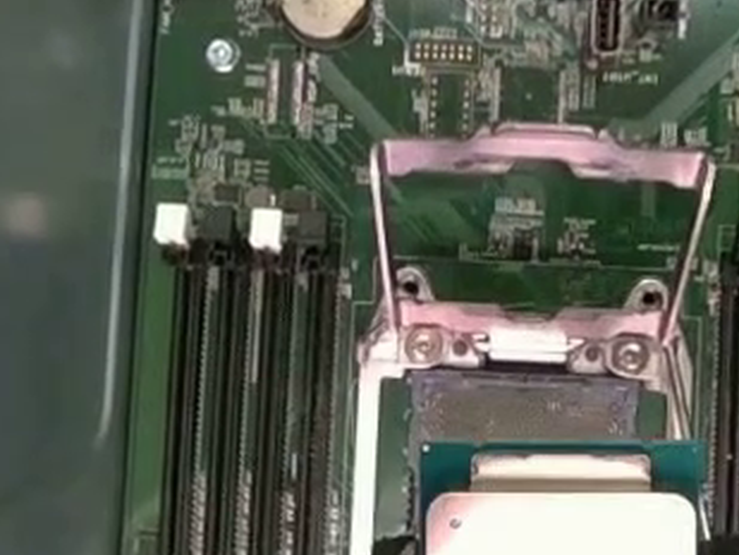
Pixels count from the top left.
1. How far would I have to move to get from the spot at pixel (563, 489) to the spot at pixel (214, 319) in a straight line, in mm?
101 millimeters.
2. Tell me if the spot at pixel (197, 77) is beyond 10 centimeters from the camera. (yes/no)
Yes.
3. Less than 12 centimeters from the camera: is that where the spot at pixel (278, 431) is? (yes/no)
No.
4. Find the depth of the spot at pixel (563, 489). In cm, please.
15.3 centimeters.
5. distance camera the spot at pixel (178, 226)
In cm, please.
21.1 centimeters.
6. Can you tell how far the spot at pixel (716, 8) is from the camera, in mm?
210 millimeters.
